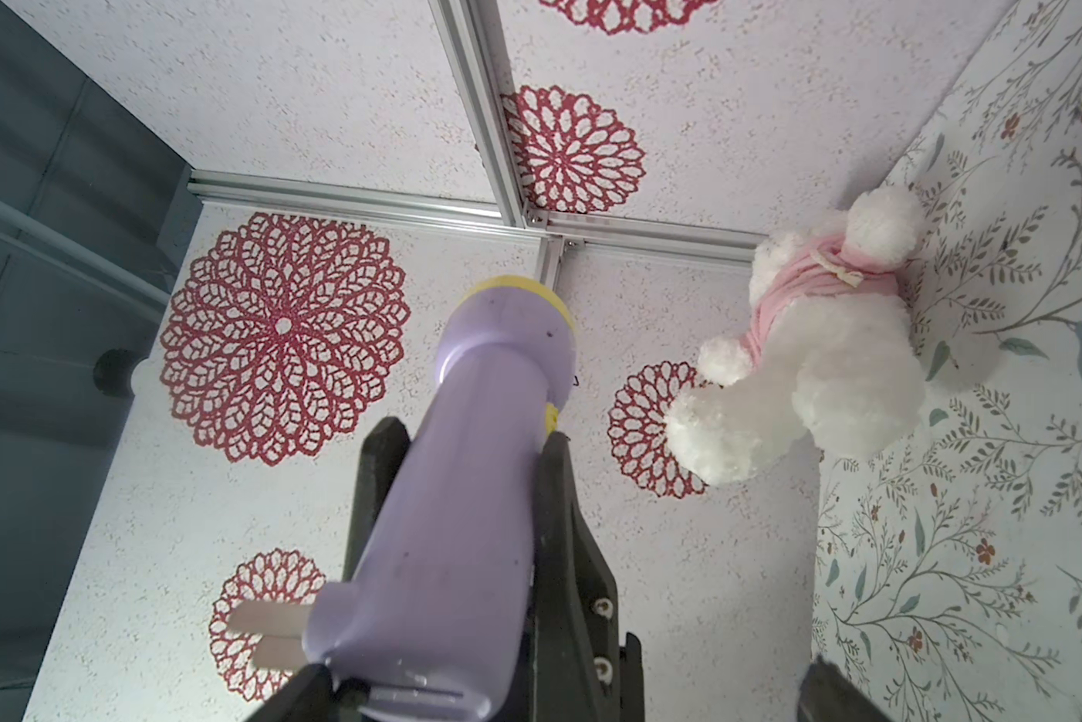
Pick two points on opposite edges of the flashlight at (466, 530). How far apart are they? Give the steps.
True size ≈ 10.8 cm
Endpoints: (377, 720), (567, 319)
Size in pixels = √((567 − 377)² + (720 − 319)²) = 444 px
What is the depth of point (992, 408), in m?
0.311
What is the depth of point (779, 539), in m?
0.633
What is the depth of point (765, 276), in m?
0.511
